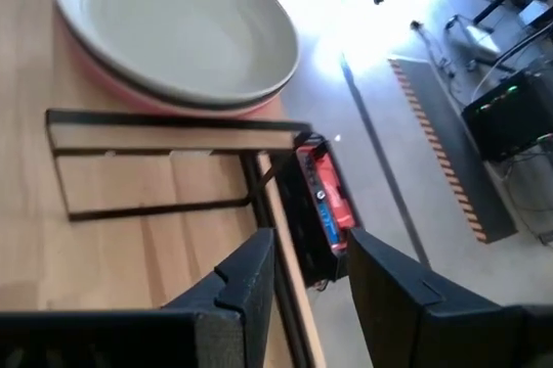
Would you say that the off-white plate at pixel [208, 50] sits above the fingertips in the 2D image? yes
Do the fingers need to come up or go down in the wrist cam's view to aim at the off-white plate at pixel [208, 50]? up
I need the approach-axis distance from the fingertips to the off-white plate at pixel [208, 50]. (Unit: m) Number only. 0.212
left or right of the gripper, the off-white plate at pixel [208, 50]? left
